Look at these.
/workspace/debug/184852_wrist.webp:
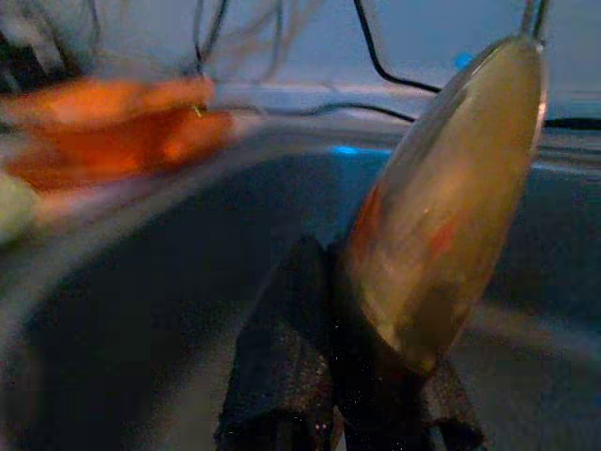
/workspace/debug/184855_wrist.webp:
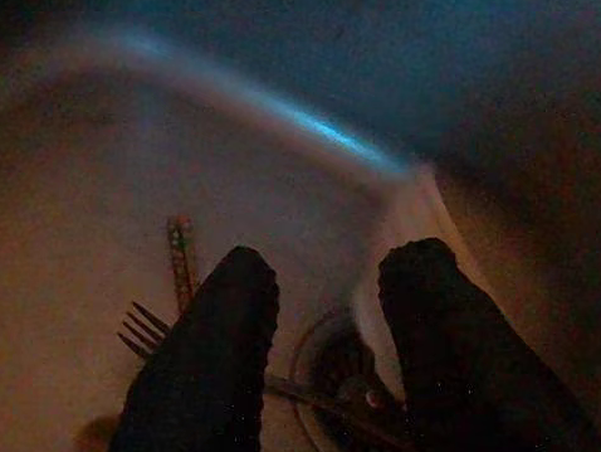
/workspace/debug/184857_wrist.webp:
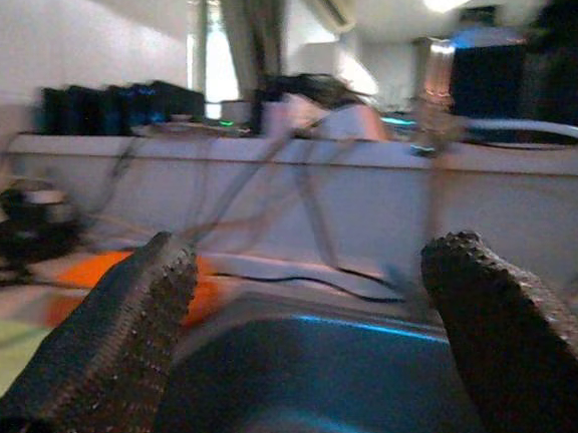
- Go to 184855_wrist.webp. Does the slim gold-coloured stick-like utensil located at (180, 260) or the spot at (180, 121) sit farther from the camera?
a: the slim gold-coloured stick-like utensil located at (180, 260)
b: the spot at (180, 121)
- b
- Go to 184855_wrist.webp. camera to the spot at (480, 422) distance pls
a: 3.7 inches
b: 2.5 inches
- b
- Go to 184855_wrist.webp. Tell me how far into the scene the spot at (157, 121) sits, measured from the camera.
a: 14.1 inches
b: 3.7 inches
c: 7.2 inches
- a
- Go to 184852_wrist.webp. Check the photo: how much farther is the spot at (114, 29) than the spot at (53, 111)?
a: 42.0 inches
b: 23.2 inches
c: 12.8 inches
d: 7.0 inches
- d
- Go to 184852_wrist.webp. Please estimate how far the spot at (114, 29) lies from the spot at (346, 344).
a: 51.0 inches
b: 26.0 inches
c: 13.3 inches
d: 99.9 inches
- b
